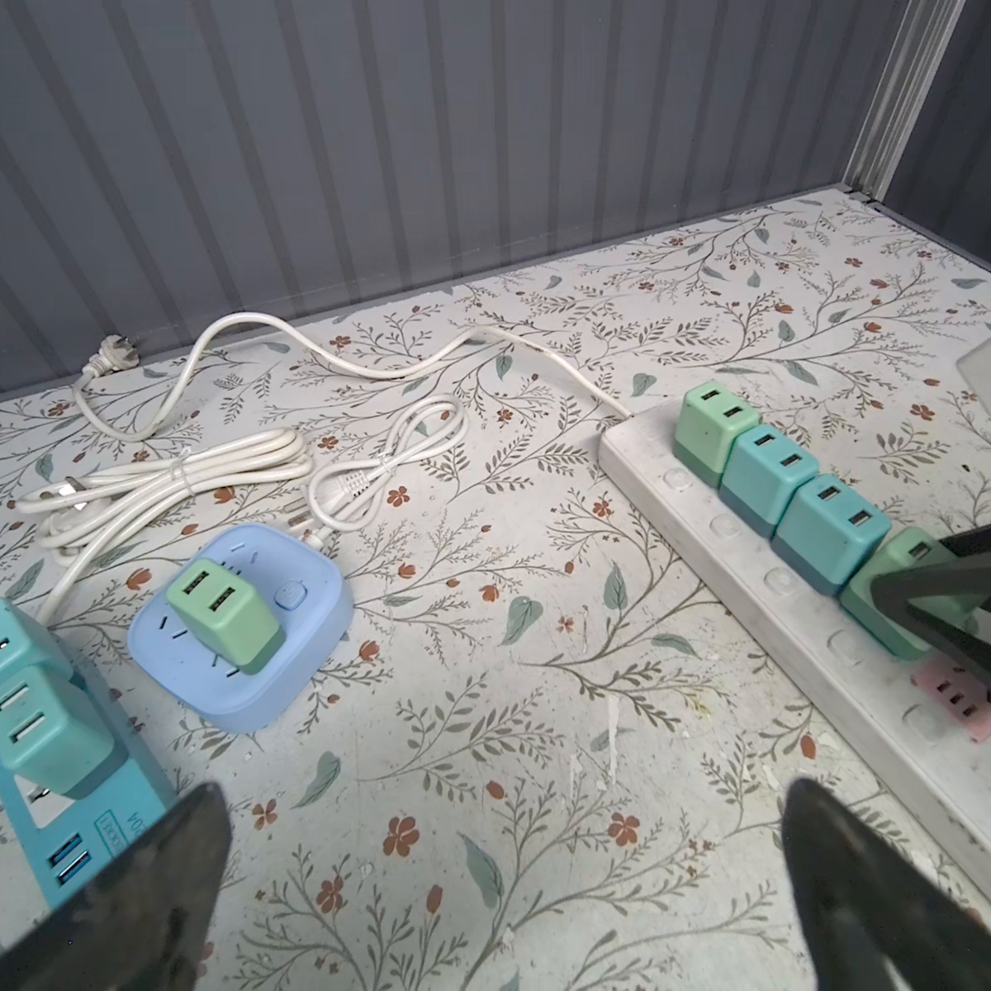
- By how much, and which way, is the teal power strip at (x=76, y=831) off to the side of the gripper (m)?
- Left: 0.185 m
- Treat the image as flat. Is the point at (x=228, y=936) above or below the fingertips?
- Below
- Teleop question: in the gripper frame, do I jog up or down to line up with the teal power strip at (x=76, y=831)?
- Down
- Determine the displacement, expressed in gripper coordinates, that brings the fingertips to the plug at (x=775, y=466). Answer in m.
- Right: 0.147 m, down: 0.032 m, forward: 0.207 m
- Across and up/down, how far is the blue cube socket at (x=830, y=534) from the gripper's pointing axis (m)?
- Right: 0.165 m, down: 0.052 m
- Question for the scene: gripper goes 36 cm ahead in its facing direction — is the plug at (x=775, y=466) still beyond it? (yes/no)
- No
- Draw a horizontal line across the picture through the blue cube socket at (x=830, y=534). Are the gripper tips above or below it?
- Below
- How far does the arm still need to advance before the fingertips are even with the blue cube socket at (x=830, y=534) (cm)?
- 17.5 cm
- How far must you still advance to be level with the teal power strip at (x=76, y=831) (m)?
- 0.096 m
